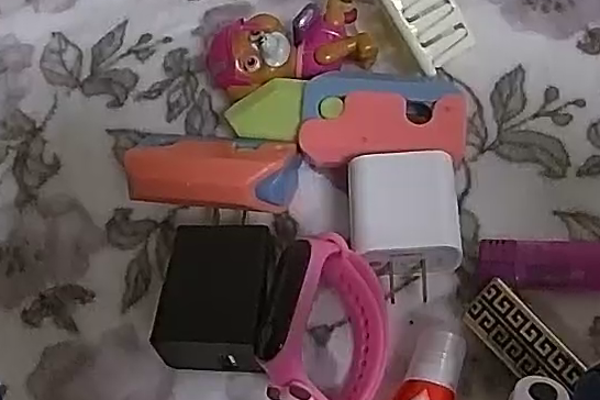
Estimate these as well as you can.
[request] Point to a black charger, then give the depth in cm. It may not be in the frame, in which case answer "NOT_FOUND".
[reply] (210,312), 23.9 cm
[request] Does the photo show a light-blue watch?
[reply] Nope
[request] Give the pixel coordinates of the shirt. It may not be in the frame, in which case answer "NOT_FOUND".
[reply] NOT_FOUND
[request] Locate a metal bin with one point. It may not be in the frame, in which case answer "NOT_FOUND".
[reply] NOT_FOUND
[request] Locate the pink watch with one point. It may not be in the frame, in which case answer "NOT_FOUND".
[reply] (325,343)
